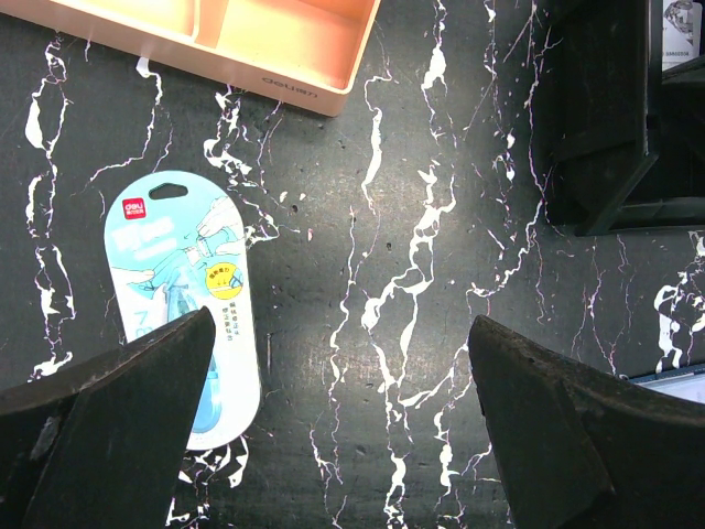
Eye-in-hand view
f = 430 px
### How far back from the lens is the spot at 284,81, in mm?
230 mm.

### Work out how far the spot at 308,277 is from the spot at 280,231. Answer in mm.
33 mm.

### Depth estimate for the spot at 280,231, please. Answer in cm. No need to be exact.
27 cm.

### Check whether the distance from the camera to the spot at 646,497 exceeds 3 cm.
Yes.

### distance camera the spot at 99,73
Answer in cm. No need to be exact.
25 cm.

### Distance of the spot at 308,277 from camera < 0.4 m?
Yes.

